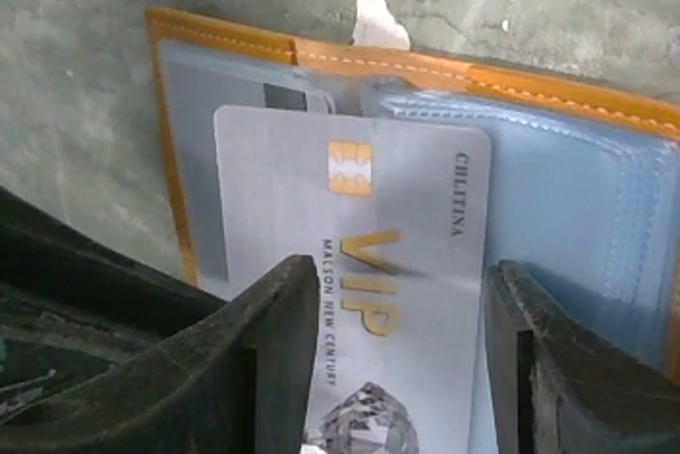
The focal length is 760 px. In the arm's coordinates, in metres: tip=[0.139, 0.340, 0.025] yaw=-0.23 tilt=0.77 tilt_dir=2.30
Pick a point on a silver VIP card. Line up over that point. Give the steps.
Silver VIP card: at (381, 198)
Spot straight below the gripper: (444, 248)
Error right in the image ≈ -0.015 m
Error up in the image ≈ 0.008 m
Image right, in the arm's axes = (cos(yaw), sin(yaw)) = (cos(-0.23), sin(-0.23)) = (0.974, -0.228)
Image up, in the arm's axes = (-sin(yaw), cos(yaw)) = (0.228, 0.974)
Move = error right × image right + error up × image up = -0.015 × (0.974, -0.228) + 0.008 × (0.228, 0.974) = (-0.013, 0.011) m
Target = tip + move = (0.139, 0.340) + (-0.013, 0.011) = (0.126, 0.351) m
Length of the move = √((-0.013)² + 0.011²) = 0.017 m
Lined up to begin with (within 0.02 m)? 0.017 < 0.02, so yes
